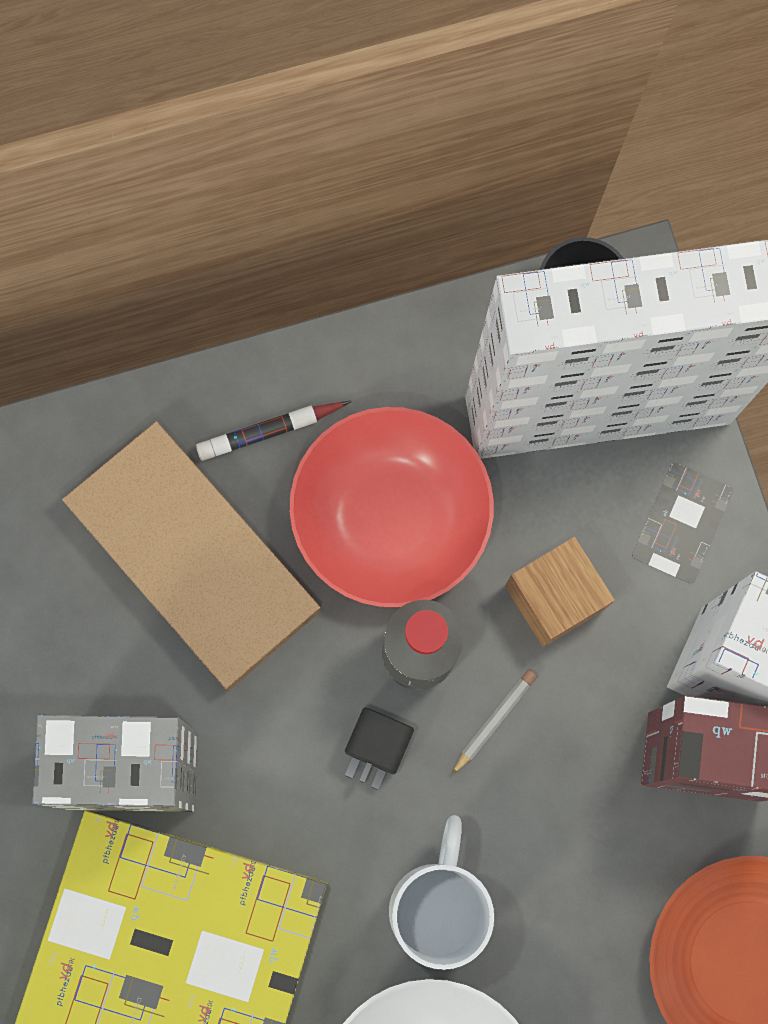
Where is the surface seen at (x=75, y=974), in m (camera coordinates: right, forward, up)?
(-0.223, 1.262, -0.335)

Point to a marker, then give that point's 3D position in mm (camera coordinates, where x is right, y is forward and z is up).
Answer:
(265,430), at (-94, 1390, 65)

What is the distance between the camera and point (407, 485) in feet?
4.573

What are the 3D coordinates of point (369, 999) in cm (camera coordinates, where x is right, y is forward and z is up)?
(-1.1, 127.3, -35.6)

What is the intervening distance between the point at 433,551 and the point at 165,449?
0.742ft

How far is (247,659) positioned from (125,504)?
0.155m

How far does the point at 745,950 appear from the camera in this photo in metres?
1.330

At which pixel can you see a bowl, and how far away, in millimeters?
(391,506), 1390 millimeters

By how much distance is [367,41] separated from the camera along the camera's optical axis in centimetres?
213.1

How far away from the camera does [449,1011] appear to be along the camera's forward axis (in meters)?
1.308

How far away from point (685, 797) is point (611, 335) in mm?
425

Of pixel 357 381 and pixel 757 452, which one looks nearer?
pixel 357 381

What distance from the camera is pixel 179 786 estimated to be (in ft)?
3.989

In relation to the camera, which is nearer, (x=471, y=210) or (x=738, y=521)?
(x=738, y=521)

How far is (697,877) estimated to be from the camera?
132.0 cm

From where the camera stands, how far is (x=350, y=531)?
1386 millimetres

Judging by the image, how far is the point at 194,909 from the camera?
1.273 metres

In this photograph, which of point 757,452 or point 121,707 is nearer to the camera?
point 121,707

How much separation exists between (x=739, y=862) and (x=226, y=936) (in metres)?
0.390
